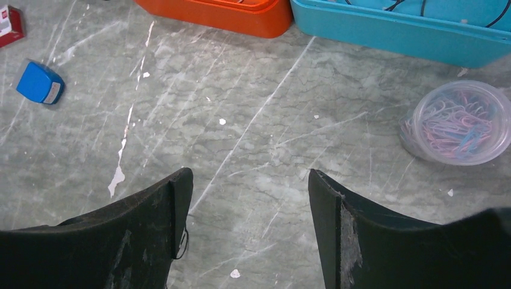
Prompt: Robot, how far are your fingertips from the turquoise bin at pixel (x=453, y=41)?
Response: 18.5cm.

Prompt: Along the gripper's forward direction, how far do the fingertips have left to the orange tray at pixel (x=260, y=18)?
Response: 15.0cm.

Prompt: Quick one: lateral offset from the jaws to the orange tray at pixel (x=260, y=18)?
Response: Right: 0.5cm.

